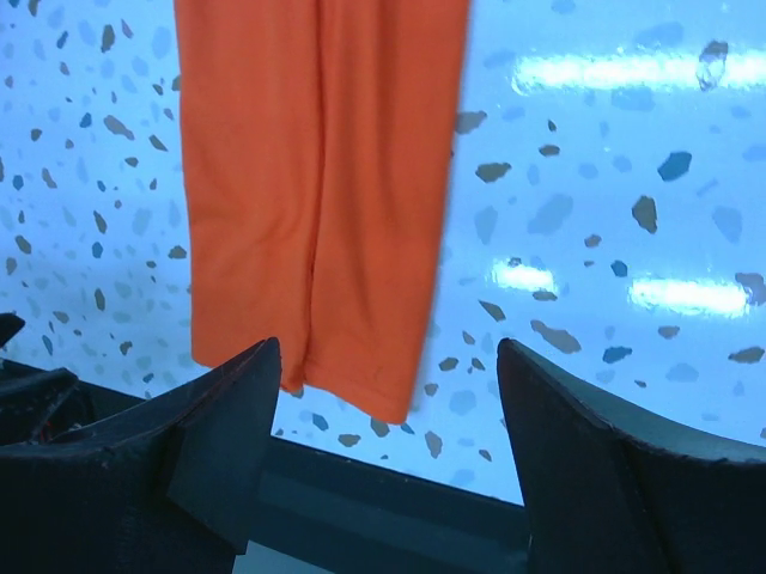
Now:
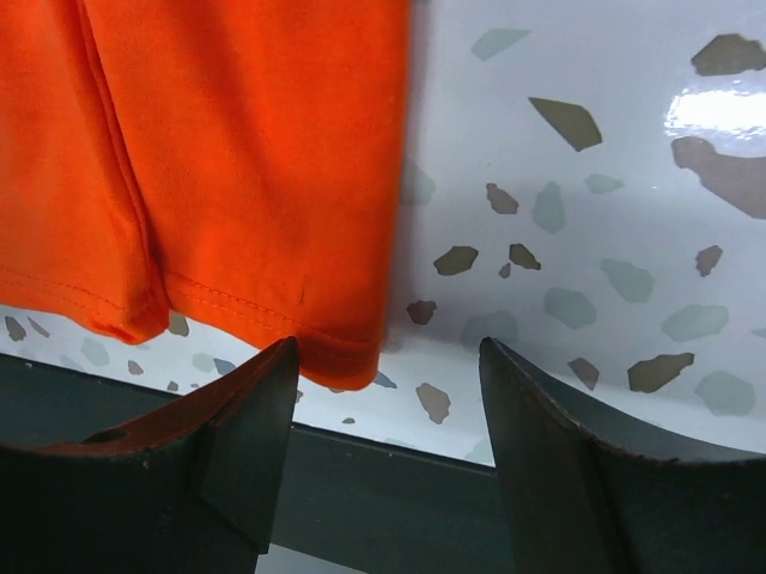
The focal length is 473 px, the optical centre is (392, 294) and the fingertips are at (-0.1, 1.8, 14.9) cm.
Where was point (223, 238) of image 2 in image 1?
[342, 343]
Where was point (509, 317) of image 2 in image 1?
[472, 393]
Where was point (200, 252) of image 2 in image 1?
[327, 350]
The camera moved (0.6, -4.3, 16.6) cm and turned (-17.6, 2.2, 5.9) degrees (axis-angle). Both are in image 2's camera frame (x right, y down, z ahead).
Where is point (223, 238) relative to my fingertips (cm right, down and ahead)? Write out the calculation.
Same point in image 1: (342, 343)
Lens distortion: small
Without the rotation = (342, 343) rotated by (17.6, -2.2, -5.9) degrees = (320, 202)
Disparity in x = 320 - 223 = 97 px
Pixels from centre = 320 - 392 = -72 px
Depth = (focal length * move right - pixels from centre * move ahead) / disparity = (473 * 0.6 - (-72) * 16.6) / 97 = (283.8 - (-1195.2)) / 97 = 1479 / 97 = 15.2 cm
Right of the camera = (x - centre x) * depth / focal length = (223 - 392) * 15.2 / 473 = -5.4 cm
Down from the camera = (y - centre y) * depth / focal length = (238 - 294) * 15.2 / 473 = -1.8 cm
Offset = (right, down, depth) - fingertips = (-5.4, -1.8, 15.2) - (-0.1, 1.8, 14.9) = (-5.3, -3.6, 0.3) cm
Between the fingers? no
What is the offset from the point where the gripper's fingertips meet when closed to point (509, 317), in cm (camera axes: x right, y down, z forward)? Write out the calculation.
Same point in image 1: (472, 393)
Lens distortion: small
Without the rotation = (472, 393) rotated by (17.6, -2.2, -5.9) degrees = (454, 239)
Disparity in y = 239 - 317 = -78 px
Pixels from centre = 239 - 294 = -55 px
Depth = (focal length * move down - pixels from centre * move ahead) / disparity = (473 * (-4.3) - (-55) * 16.6) / (-78) = (-2033.9 - (-913)) / (-78) = -1120.9 / (-78) = 14.4 cm
Right of the camera = (x - centre x) * depth / focal length = (509 - 392) * 14.4 / 473 = 3.6 cm
Down from the camera = (y - centre y) * depth / focal length = (317 - 294) * 14.4 / 473 = 0.7 cm
Offset = (right, down, depth) - fingertips = (3.6, 0.7, 14.4) - (-0.1, 1.8, 14.9) = (3.7, -1.1, -0.5) cm
Between the fingers? maybe
